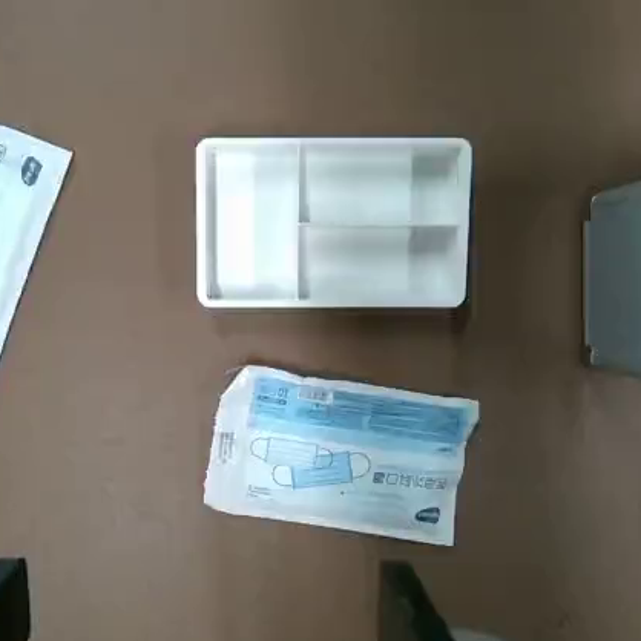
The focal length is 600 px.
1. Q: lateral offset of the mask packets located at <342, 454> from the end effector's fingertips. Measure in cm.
right 9.9cm
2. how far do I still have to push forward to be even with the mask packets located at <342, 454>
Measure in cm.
39.8cm
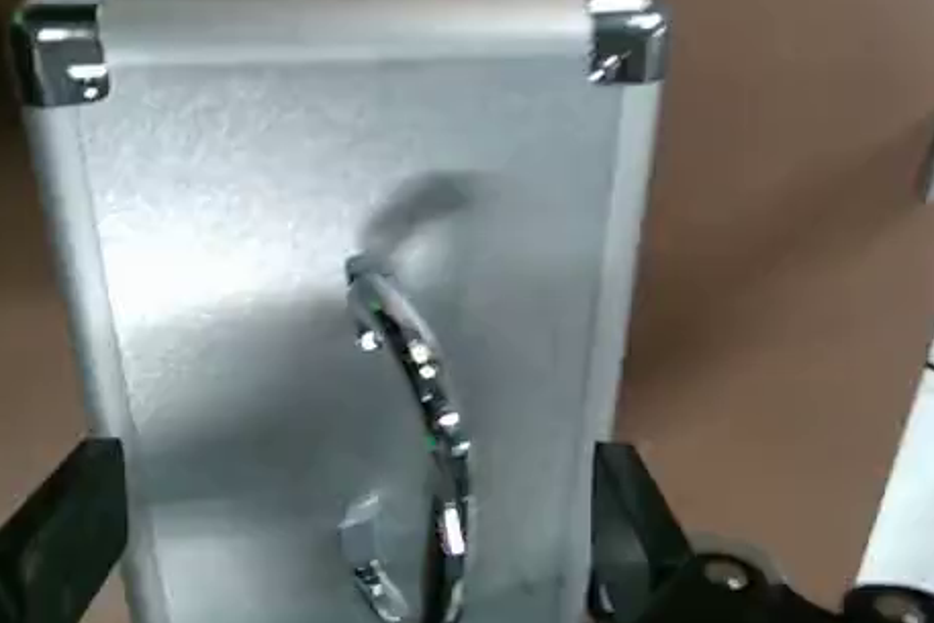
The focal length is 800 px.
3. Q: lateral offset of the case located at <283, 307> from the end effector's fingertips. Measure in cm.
left 2.5cm
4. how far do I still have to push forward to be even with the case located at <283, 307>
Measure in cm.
5.5cm
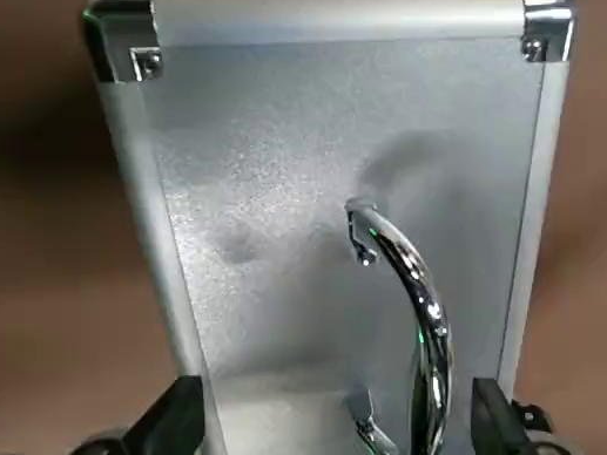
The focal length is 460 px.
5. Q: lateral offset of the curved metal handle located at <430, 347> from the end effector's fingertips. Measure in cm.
right 2.9cm
